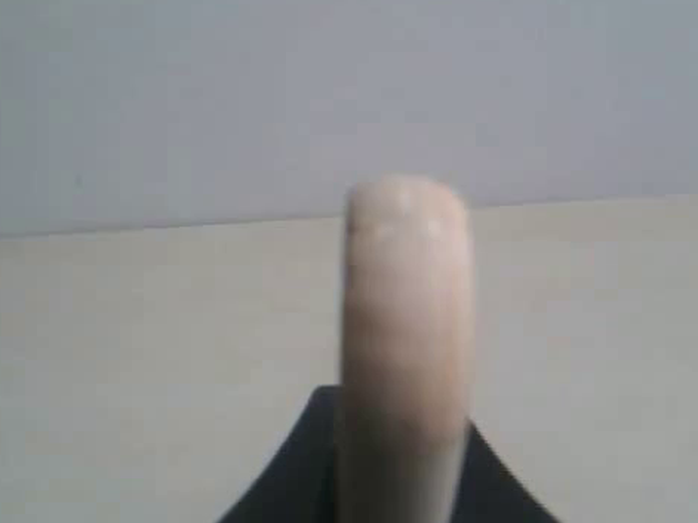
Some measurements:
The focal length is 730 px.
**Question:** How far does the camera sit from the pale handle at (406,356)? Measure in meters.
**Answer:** The camera is 0.068 meters from the pale handle at (406,356).

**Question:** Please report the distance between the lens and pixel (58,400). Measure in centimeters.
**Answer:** I'd say 42.0 centimeters.

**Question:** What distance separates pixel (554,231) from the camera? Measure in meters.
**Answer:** Maybe 0.474 meters.

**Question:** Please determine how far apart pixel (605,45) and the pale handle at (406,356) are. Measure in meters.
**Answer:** 0.411 meters

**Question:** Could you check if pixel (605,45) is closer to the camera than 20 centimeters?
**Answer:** no

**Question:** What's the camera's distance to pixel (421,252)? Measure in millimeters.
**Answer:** Maybe 68 millimeters.

